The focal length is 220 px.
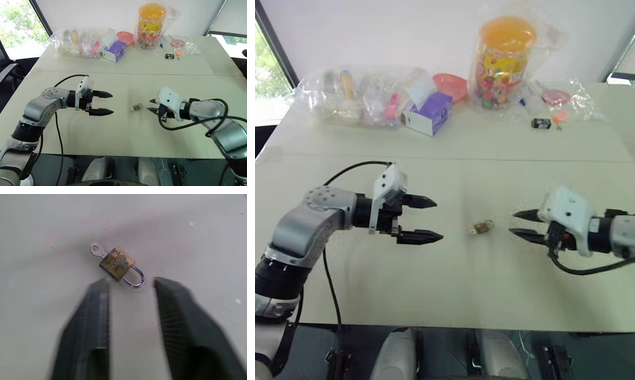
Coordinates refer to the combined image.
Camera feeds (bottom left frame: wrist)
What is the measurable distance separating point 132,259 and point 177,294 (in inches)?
4.85

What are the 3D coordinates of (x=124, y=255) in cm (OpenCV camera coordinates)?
(0.1, -2.7, 18.3)

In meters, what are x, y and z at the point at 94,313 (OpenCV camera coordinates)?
(-0.009, 0.009, 0.071)

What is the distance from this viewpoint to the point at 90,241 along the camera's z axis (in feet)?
0.639

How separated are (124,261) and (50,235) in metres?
0.071

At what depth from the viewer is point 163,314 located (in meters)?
0.087

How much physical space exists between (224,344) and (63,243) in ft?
0.522

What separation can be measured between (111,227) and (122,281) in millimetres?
58

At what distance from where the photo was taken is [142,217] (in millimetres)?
217

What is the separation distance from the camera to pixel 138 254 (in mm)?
200

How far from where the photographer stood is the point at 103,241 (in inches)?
7.80

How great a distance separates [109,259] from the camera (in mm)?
181

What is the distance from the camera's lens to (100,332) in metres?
0.065

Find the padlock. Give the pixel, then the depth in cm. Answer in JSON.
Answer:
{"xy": [118, 262], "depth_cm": 18.0}

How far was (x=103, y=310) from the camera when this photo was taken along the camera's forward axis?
0.072 meters
